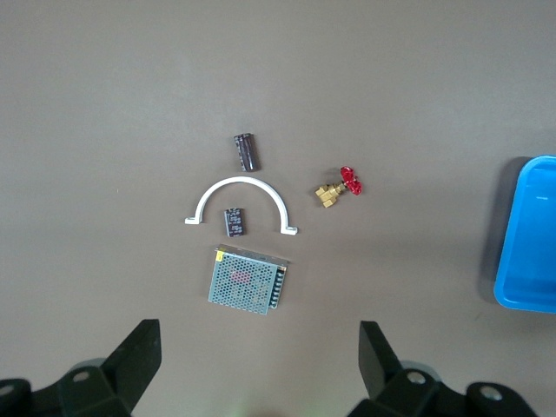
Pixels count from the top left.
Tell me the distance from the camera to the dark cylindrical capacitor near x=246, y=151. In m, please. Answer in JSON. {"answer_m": 0.57}
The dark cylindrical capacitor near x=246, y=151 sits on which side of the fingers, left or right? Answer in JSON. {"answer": "left"}
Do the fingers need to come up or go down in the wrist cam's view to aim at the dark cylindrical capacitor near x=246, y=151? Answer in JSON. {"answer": "up"}
